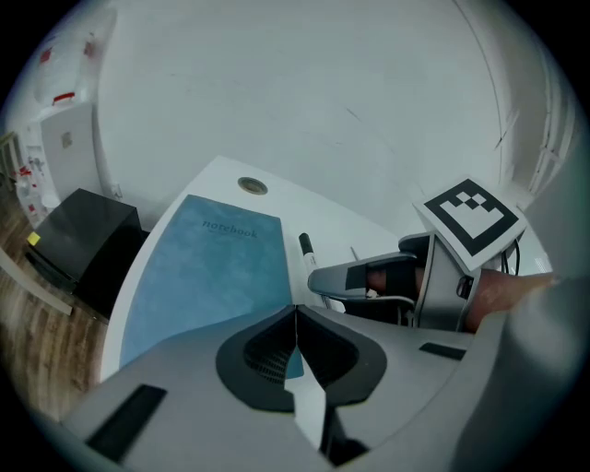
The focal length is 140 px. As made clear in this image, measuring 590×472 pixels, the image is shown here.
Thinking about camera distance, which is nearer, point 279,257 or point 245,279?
point 245,279

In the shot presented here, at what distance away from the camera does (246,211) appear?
20.7 cm

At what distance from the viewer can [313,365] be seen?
0.08 metres

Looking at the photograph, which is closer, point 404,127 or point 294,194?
point 294,194

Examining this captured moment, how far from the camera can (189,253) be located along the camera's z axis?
4.81 inches

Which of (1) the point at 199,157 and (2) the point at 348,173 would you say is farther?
(2) the point at 348,173

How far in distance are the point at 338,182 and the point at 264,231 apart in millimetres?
567

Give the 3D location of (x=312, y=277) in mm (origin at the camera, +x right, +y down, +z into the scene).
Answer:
(19, 43, 142)

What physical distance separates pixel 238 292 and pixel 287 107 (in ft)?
1.89

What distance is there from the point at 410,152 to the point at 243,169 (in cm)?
79.6

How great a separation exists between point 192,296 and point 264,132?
0.56 meters

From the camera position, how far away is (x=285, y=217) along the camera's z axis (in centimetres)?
26.7

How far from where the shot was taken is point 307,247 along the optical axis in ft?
0.61

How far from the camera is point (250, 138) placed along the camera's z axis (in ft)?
1.48

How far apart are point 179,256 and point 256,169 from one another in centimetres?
32.2

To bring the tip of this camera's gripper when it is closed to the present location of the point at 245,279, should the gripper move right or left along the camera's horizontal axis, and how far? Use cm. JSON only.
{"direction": "left", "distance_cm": 5.7}

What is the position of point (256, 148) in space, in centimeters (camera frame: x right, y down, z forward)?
(-14.3, -34.2, 48.2)

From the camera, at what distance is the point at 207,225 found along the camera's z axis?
15.6 cm

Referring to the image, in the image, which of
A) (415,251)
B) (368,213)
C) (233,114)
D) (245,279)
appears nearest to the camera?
(415,251)

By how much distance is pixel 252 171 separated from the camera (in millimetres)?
334

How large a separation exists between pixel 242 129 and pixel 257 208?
406 mm

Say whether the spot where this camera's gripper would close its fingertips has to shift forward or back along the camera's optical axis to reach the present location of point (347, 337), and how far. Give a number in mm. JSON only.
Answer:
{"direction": "back", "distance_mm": 52}

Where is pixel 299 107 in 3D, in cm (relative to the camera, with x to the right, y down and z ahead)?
(2.0, -46.2, 39.2)

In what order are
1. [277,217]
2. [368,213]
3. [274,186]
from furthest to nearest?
[368,213] > [274,186] > [277,217]

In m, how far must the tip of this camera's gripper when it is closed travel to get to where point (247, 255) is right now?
0.08

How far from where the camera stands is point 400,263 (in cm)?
8.2

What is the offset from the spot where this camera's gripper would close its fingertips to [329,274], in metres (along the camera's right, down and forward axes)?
(0.025, -0.019, 0.013)
